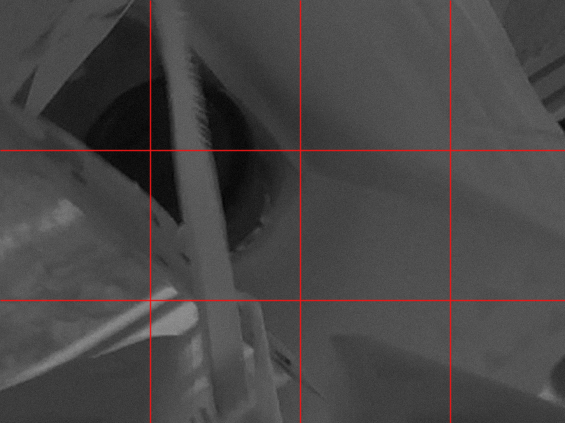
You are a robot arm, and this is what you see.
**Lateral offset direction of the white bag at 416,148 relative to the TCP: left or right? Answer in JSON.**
{"estimate": "right"}

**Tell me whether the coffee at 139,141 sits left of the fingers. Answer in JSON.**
{"estimate": true}

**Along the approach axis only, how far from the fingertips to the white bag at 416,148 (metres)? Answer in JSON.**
{"estimate_m": 0.210}

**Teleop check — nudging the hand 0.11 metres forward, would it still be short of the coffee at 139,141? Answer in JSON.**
{"estimate": true}

